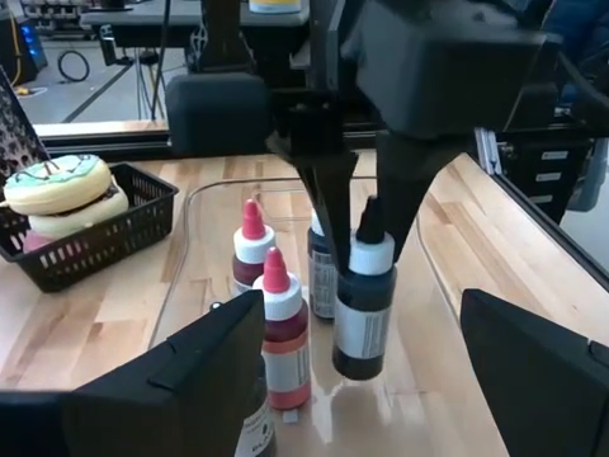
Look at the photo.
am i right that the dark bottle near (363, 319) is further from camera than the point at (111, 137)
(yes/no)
no
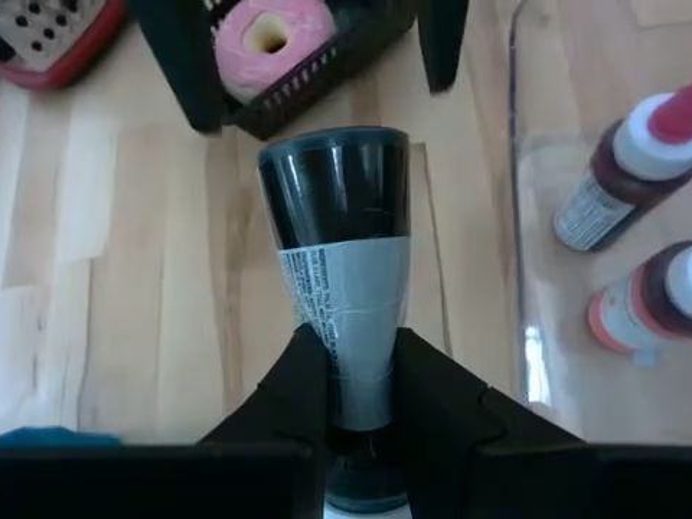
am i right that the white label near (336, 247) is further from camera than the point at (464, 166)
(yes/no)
no
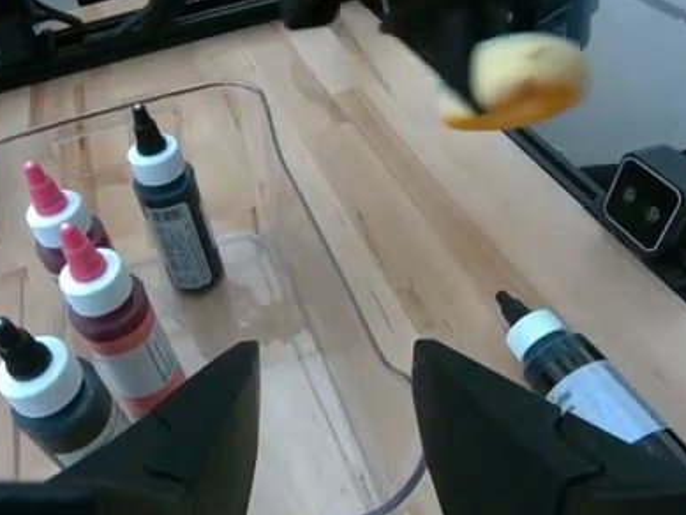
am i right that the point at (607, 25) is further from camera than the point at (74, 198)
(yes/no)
yes
